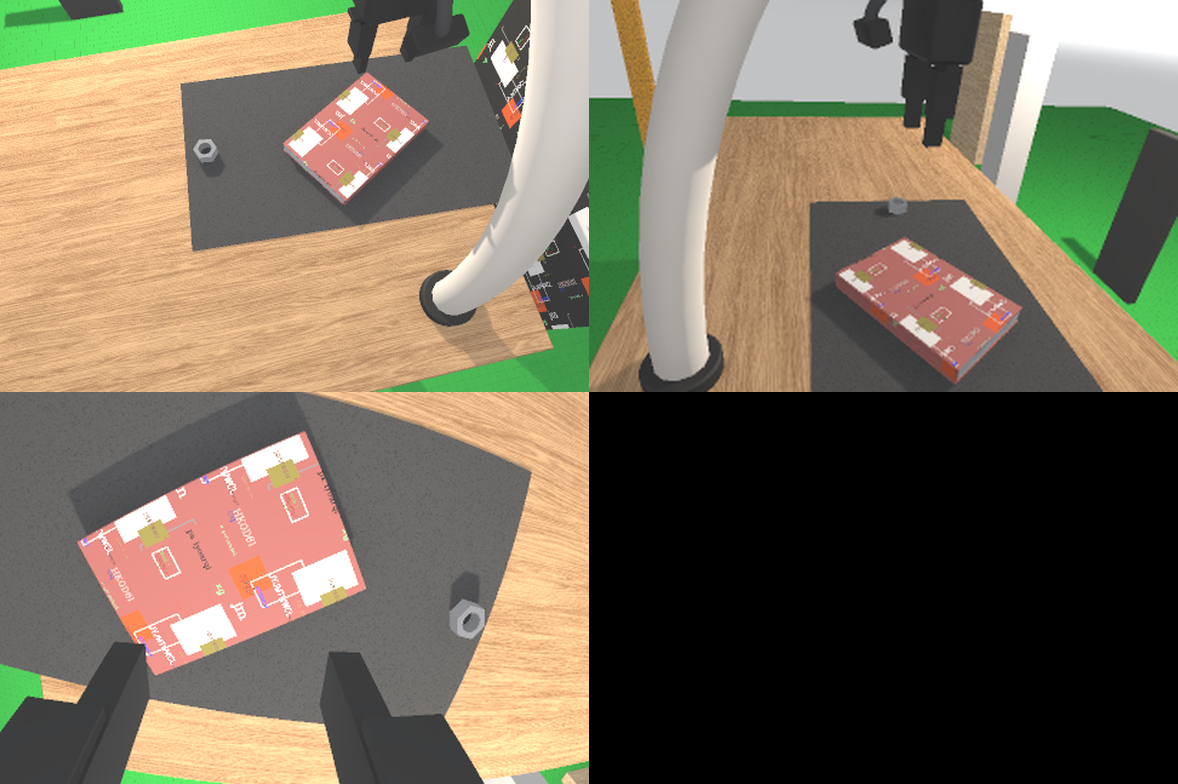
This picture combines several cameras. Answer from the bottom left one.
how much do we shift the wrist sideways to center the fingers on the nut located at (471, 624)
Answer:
27.2 centimetres to the right
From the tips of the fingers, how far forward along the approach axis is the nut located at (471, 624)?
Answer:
26.1 centimetres
